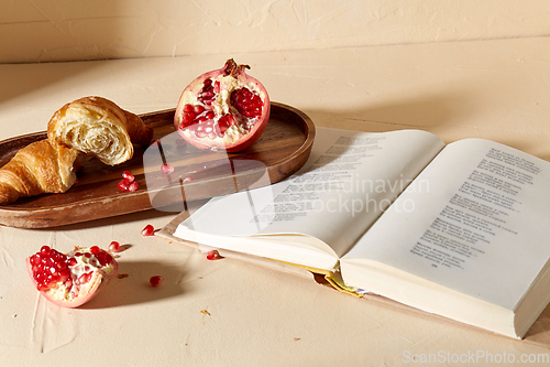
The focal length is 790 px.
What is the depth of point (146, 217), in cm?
64.8
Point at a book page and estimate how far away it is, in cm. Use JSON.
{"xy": [325, 190], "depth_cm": 62.5}
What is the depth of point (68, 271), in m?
0.560
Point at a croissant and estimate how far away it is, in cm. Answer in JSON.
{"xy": [98, 129], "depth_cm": 64.4}
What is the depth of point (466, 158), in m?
0.640
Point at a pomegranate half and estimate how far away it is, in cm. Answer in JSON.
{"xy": [223, 109], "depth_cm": 67.8}
